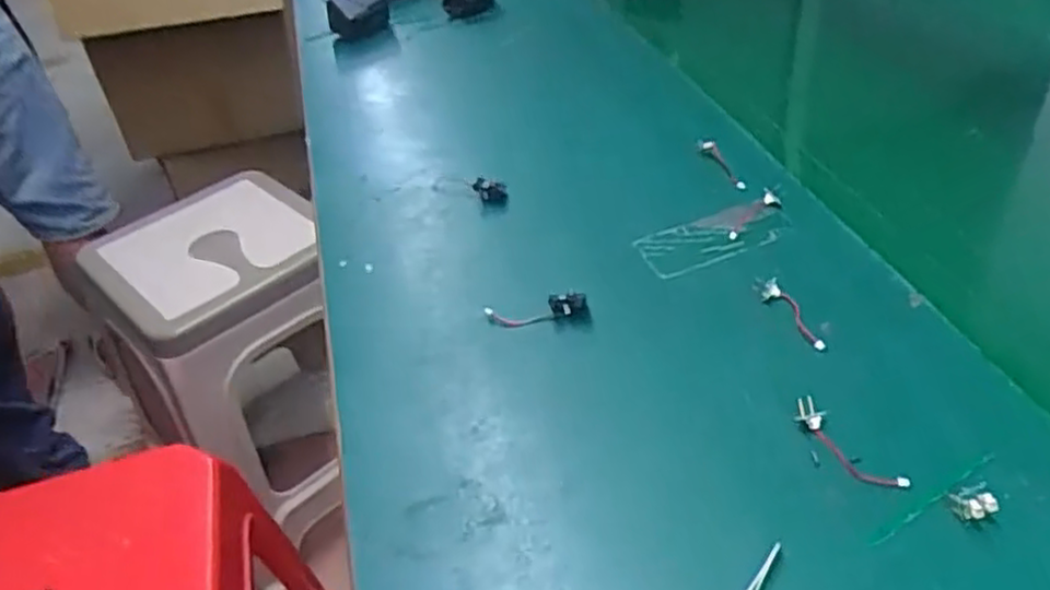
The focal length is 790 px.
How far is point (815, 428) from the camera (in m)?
0.372
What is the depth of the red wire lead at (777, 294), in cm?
45.4
